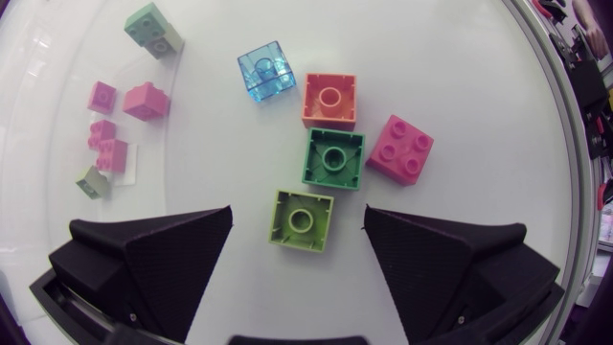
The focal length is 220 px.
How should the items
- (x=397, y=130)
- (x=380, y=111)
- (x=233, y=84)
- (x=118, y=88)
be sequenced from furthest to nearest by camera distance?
(x=118, y=88)
(x=233, y=84)
(x=380, y=111)
(x=397, y=130)

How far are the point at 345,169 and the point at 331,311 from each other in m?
0.099

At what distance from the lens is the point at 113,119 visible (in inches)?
7.36

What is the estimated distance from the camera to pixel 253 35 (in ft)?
0.559

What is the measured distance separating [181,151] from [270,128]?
0.256ft

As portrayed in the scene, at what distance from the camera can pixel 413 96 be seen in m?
0.138

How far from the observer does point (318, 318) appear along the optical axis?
12.0cm

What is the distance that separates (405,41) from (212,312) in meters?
0.273

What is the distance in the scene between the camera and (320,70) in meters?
0.153

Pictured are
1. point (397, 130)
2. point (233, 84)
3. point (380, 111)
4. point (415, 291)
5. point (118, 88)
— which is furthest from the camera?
point (118, 88)

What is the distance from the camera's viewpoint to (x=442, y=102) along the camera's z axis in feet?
0.438

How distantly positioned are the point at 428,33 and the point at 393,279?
0.193m

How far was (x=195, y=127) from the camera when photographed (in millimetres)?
161

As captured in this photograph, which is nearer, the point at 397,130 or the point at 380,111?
the point at 397,130

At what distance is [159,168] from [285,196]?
0.392 ft

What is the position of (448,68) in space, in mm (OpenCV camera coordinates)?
(125, -73, 137)

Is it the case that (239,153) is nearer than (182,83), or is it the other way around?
(239,153)

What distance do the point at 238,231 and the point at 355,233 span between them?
78 mm

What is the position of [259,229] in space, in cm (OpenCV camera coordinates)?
(-2.6, 4.9, 13.8)

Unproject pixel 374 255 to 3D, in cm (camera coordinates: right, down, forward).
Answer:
(4.9, 6.4, 12.3)

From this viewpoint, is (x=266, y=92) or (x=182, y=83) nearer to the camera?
(x=266, y=92)

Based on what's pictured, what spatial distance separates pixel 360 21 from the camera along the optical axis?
0.515 ft

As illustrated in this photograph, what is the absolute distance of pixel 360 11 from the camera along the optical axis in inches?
6.26
